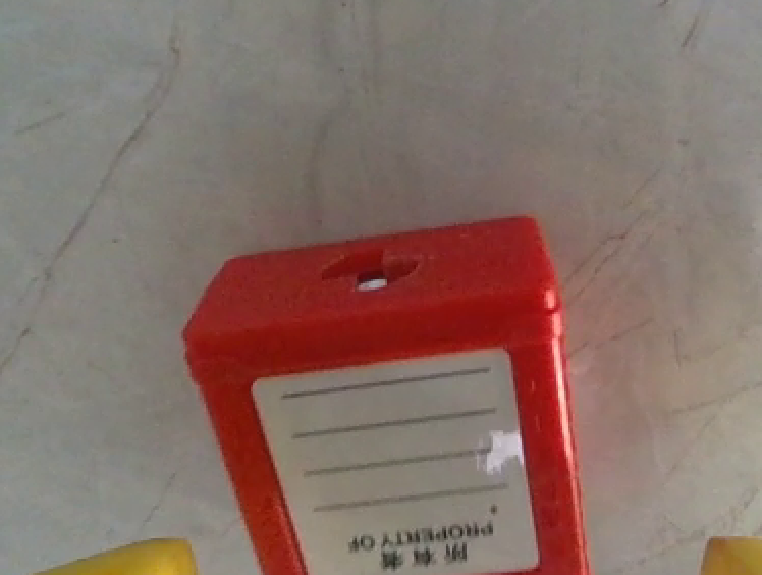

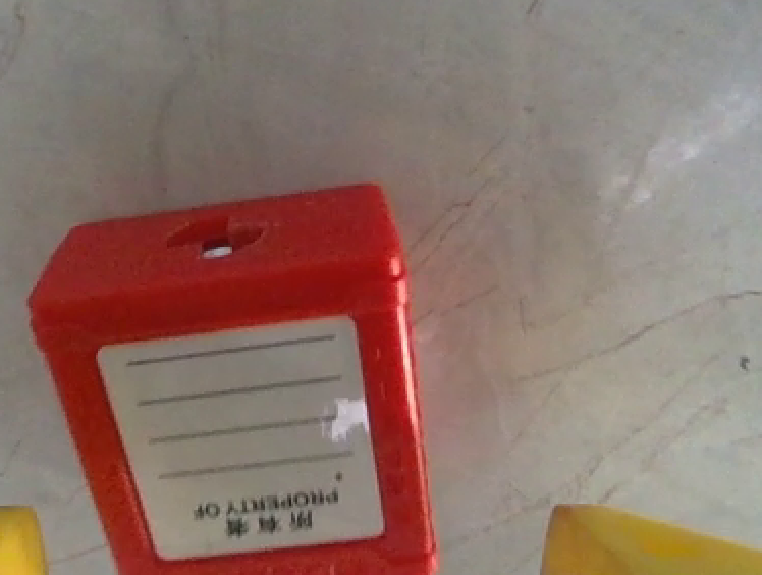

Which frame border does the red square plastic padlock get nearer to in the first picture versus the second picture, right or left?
right
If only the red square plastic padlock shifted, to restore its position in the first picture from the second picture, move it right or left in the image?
right
